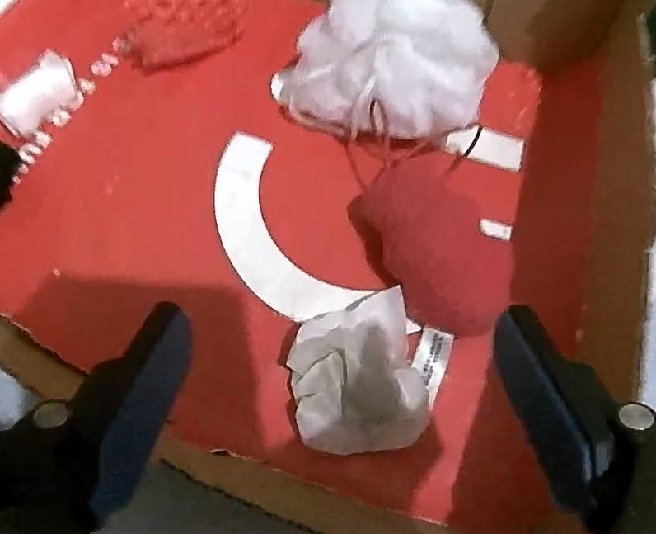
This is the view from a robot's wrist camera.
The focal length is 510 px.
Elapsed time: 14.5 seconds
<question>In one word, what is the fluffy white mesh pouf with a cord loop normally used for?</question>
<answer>Bathing</answer>
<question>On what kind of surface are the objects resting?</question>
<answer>A red cardboard surface</answer>
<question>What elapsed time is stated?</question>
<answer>The stated elapsed time is 14.5 seconds.</answer>
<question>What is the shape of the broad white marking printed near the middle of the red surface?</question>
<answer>The white marking is a curved arc.</answer>
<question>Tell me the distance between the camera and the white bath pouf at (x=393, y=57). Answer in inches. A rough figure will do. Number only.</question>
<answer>8</answer>
